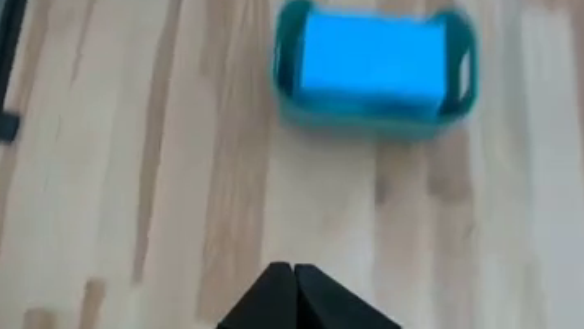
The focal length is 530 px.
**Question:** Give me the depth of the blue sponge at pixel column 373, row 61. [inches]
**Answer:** 15.8in

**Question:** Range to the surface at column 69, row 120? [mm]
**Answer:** 444mm

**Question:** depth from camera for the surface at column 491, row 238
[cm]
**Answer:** 43.6cm

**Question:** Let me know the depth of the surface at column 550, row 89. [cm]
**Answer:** 48.7cm

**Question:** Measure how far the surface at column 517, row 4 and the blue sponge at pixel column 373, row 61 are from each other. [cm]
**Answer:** 19.9cm

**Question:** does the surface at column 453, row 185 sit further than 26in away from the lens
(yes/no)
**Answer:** No

